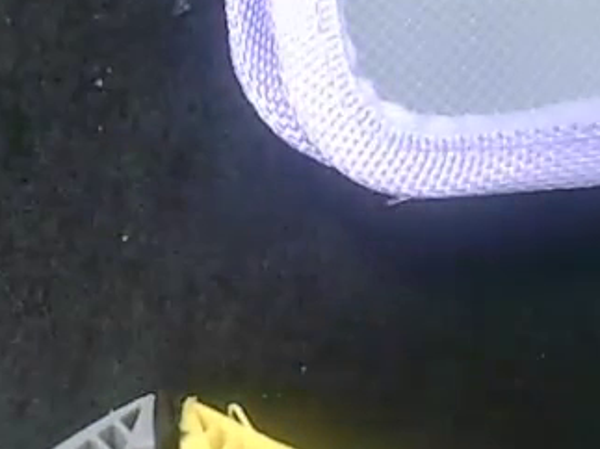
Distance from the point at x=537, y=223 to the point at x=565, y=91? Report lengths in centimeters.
2.3 centimeters

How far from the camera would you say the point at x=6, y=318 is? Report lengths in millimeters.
137 millimeters

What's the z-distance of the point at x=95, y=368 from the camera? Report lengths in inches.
5.4 inches

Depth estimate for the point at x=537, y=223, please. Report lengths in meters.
0.145 meters

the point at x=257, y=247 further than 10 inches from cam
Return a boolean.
false

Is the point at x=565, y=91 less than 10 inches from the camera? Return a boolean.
true

